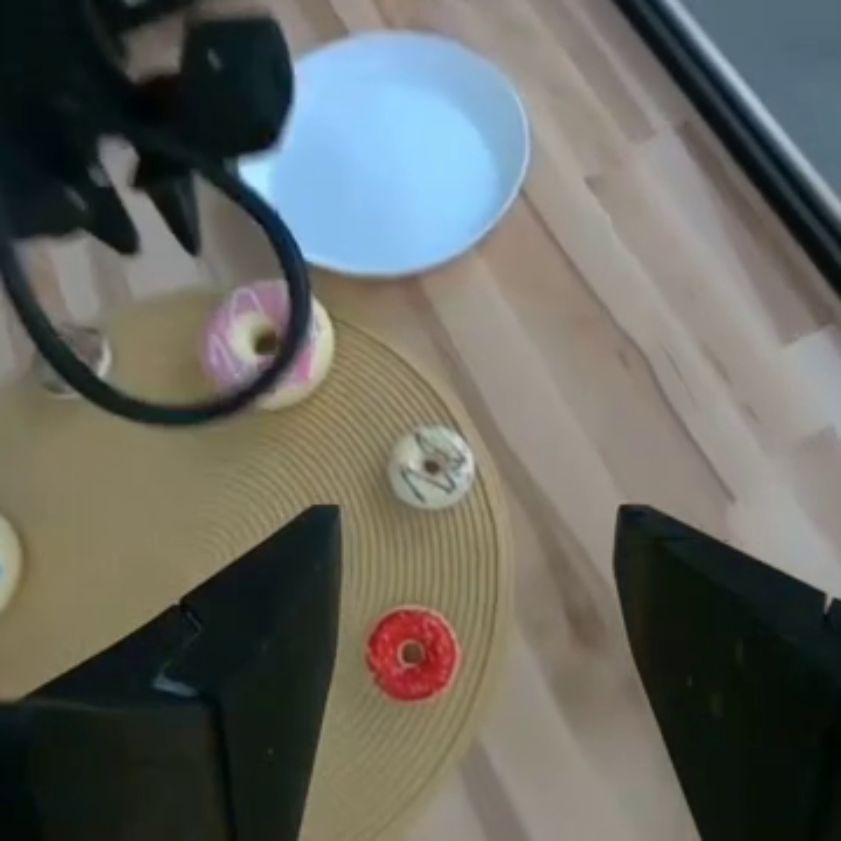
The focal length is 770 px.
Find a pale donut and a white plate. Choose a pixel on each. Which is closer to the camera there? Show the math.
Pale donut: at (433, 466), depth ≈ 44.5 cm
White plate: at (395, 164), depth ≈ 52.9 cm
Depths: 44.5 < 52.9
Closer: pale donut
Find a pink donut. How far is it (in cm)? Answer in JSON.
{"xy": [246, 325], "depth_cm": 46.8}
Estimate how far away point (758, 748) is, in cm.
7.2
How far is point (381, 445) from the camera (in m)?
0.463
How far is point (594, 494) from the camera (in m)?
0.445
